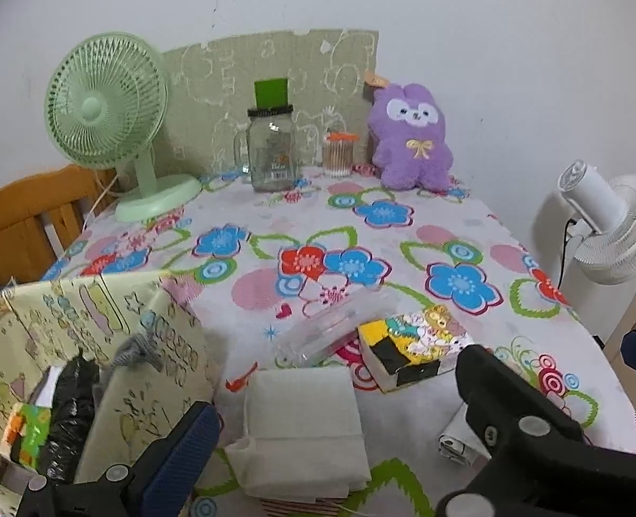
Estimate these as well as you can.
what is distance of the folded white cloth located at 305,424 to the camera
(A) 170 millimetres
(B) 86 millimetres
(A) 170 millimetres
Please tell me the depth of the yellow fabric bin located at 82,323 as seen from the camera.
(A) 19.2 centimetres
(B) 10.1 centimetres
(A) 19.2 centimetres
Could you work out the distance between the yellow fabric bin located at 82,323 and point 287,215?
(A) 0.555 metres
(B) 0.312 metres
(B) 0.312 metres
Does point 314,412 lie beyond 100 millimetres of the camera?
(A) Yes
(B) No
(A) Yes
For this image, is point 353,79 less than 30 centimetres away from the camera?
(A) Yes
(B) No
(B) No
